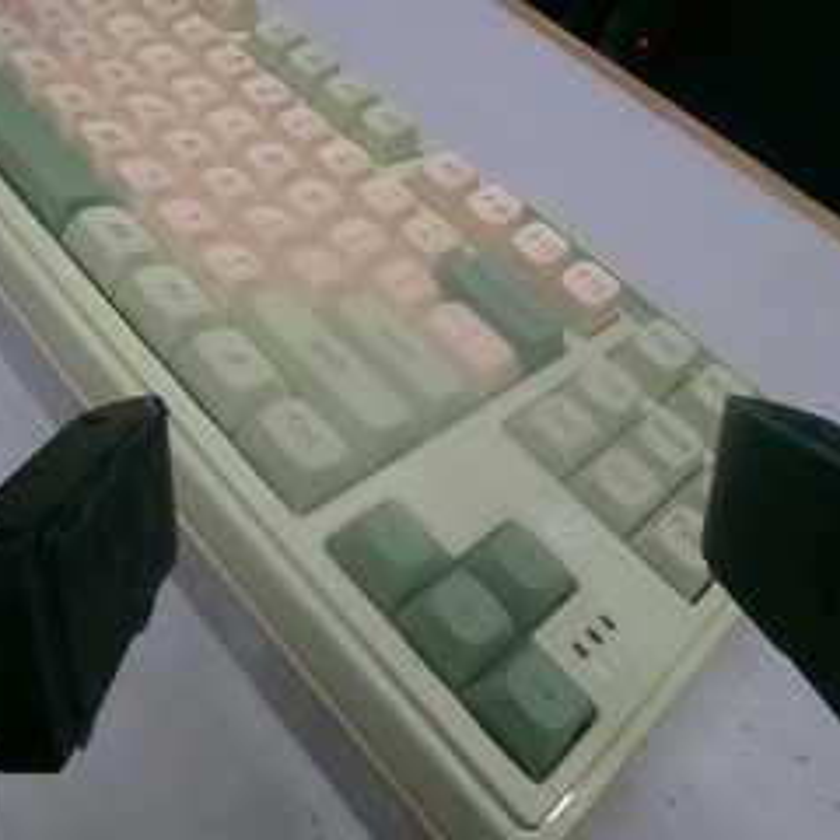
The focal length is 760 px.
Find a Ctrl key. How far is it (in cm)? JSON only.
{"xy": [295, 449], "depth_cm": 15.3}
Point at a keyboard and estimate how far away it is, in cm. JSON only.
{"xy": [264, 260], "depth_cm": 19.3}
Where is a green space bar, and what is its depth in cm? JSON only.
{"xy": [57, 187], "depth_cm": 18.4}
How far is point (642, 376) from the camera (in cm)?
20.3
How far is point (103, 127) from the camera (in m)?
0.20
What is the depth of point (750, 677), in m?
0.19
